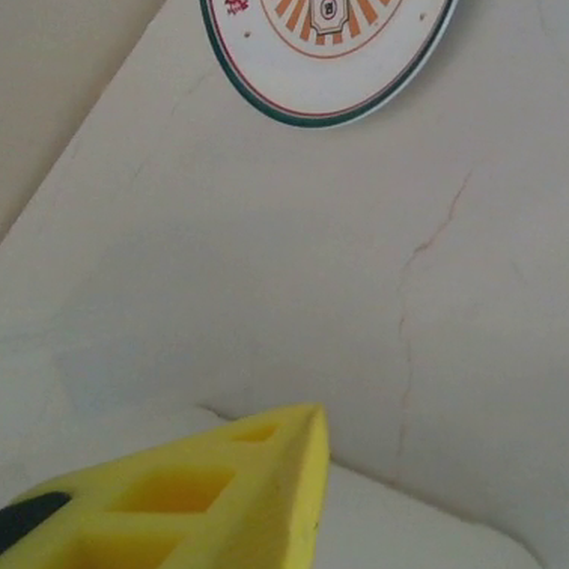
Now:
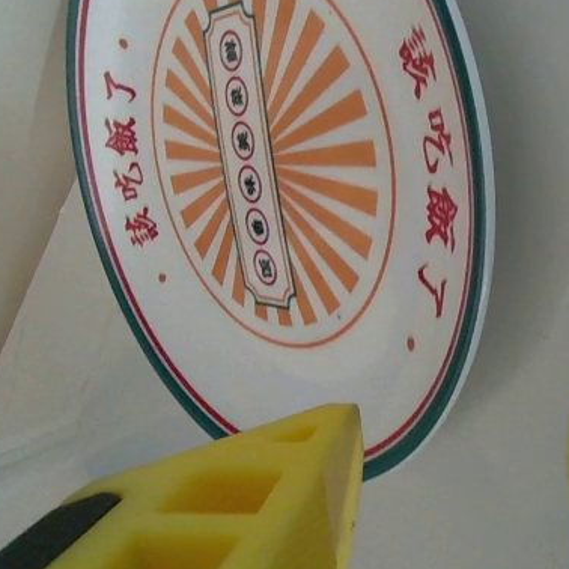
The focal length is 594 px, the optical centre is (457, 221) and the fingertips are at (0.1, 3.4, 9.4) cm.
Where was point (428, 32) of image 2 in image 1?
out of view
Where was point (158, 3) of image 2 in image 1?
out of view
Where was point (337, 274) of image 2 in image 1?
out of view
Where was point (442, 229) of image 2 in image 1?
out of view
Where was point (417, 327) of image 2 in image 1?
[427, 4]
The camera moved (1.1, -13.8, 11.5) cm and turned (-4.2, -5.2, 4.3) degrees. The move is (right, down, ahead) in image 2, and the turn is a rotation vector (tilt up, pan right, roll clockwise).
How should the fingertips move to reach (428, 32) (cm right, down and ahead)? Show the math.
Match in image 1: out of view, so can't triangulate
Estimated depth ≈ 11.5 cm
Right of the camera = (x - centre x) * depth / focal length = (428 - 457) * 11.5 / 594 = -0.6 cm
Down from the camera = (y - centre y) * depth / focal length = (32 - 221) * 11.5 / 594 = -3.7 cm
From the fingertips = (right, down, depth) - fingertips = (-0.6, -3.7, 11.5) - (0.1, 3.4, 9.4) = (-0.7, -7.1, 2.1) cm
Would the fingertips close on that exact spot? no
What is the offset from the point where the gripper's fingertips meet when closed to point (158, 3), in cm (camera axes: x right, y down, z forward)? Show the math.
Match in image 1: out of view, so can't triangulate
Estimated depth ≈ 17.3 cm
Right of the camera = (x - centre x) * depth / focal length = (158 - 457) * 17.3 / 594 = -8.7 cm
Down from the camera = (y - centre y) * depth / focal length = (3 - 221) * 17.3 / 594 = -6.3 cm
From the fingertips = (right, down, depth) - fingertips = (-8.7, -6.3, 17.3) - (0.1, 3.4, 9.4) = (-8.8, -9.7, 7.9) cm
Would the fingertips close on that exact spot? no
